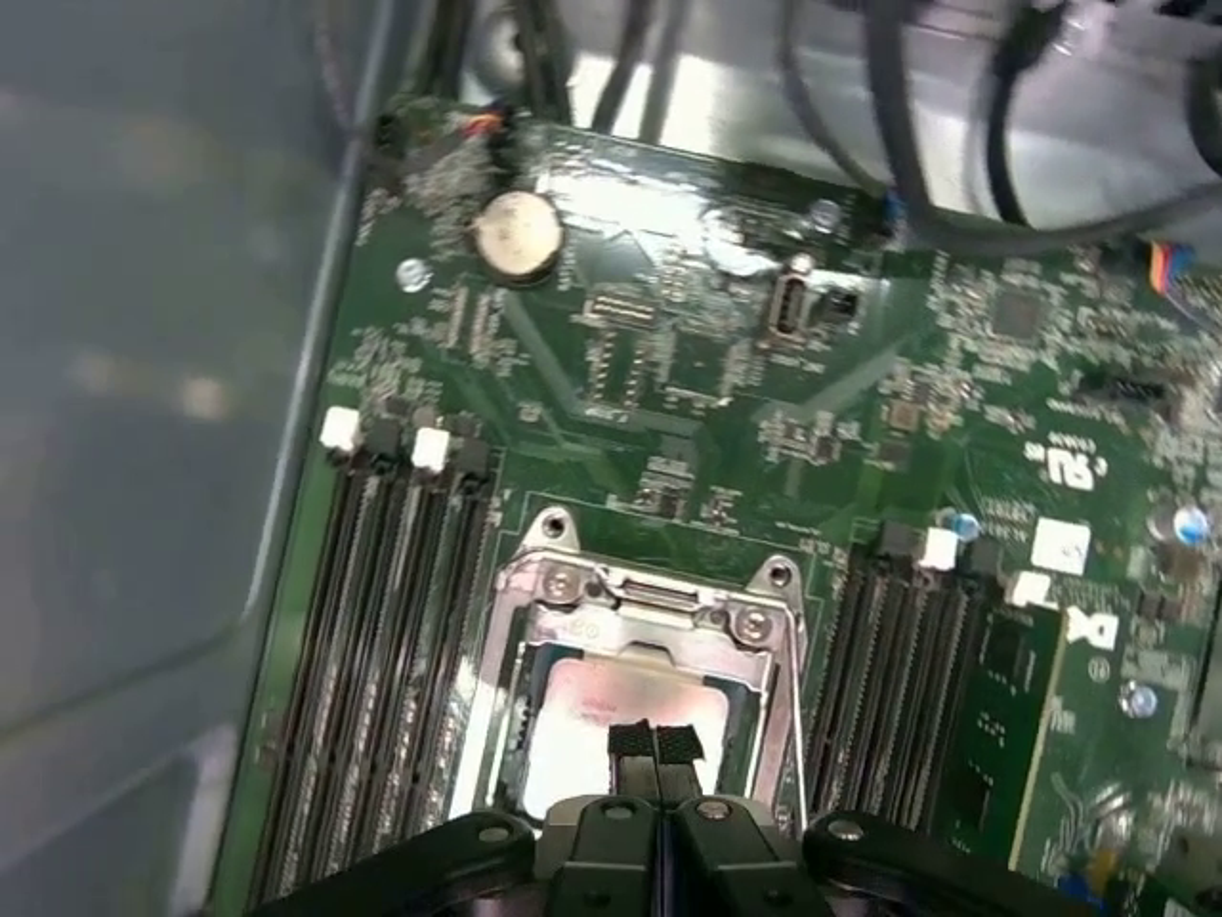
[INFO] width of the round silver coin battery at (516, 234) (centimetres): 2
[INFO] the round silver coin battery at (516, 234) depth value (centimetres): 18
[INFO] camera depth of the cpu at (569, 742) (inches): 7
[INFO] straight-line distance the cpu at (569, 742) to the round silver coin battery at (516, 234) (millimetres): 120
